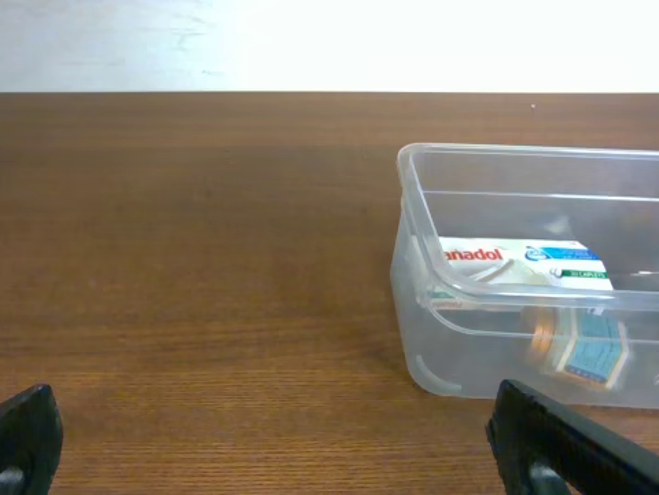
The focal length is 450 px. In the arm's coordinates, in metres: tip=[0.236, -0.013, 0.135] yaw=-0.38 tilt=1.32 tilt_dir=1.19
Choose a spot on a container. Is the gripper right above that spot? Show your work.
Container: pixel (628, 201)
Spot straight below the gripper: below the image
Error right in the image ≈ 0.247 m
Error up in the image ≈ 0.210 m
Image right, in the arm's axes = (cos(yaw), sin(yaw)) = (cos(-0.38), sin(-0.38)) = (0.929, -0.371)
Image up, in the arm's axes = (-sin(yaw), cos(yaw)) = (0.371, 0.929)
Move = error right × image right + error up × image up = 0.247 × (0.929, -0.371) + 0.210 × (0.371, 0.929) = (0.307, 0.103) m
New position = tip + move = (0.236, -0.013) + (0.307, 0.103) = (0.543, 0.090) m
Length of the move = √(0.307² + 0.103²) = 0.324 m
Lined up (within 0.02 m)? 0.324 ≥ 0.02, so no
